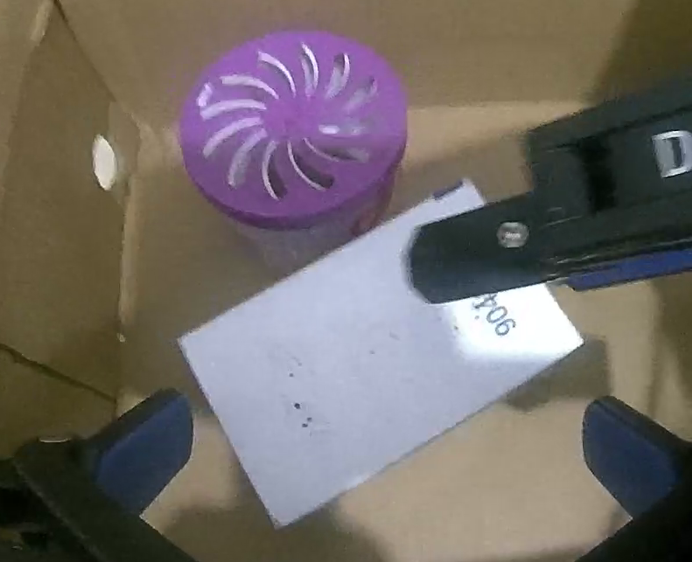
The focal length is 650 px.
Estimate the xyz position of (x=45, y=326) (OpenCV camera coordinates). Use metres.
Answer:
(-0.091, 0.014, 0.185)

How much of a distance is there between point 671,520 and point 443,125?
20.8cm

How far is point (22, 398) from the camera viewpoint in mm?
167

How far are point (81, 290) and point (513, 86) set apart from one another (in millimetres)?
179

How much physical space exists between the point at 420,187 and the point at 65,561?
8.12 inches

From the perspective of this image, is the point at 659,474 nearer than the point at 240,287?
Yes

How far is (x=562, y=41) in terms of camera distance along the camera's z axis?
225 mm

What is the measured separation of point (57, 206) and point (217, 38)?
0.082m

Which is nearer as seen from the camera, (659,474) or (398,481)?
(659,474)

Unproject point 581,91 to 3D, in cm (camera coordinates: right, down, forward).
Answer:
(9.5, -7.7, 24.9)

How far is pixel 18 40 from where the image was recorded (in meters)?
0.178

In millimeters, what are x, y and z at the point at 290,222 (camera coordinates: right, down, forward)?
(-16, -17, 188)

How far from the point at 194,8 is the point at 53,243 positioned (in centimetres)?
9.3

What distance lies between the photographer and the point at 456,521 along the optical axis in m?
0.208

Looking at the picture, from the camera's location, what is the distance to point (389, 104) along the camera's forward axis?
0.633 ft

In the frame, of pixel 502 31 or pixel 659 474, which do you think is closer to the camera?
pixel 659 474

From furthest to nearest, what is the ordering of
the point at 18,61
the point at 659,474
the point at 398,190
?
the point at 398,190
the point at 18,61
the point at 659,474

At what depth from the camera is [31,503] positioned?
0.283ft

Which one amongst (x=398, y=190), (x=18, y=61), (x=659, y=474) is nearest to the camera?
(x=659, y=474)

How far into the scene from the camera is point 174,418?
0.125 m

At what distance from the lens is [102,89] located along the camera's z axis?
0.239 meters

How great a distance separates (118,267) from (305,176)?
9.7cm

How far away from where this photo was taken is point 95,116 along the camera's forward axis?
232mm
